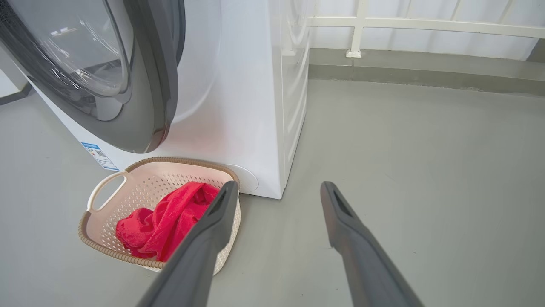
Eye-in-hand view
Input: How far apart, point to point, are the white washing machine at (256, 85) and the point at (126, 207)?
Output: 408 mm
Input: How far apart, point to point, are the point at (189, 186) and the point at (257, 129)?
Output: 182 mm
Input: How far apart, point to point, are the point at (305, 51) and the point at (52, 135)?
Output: 1083 mm
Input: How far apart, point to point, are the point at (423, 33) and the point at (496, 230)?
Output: 914 mm
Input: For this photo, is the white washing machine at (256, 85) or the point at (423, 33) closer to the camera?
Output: The white washing machine at (256, 85)
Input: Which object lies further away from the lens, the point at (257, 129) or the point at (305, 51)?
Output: The point at (305, 51)
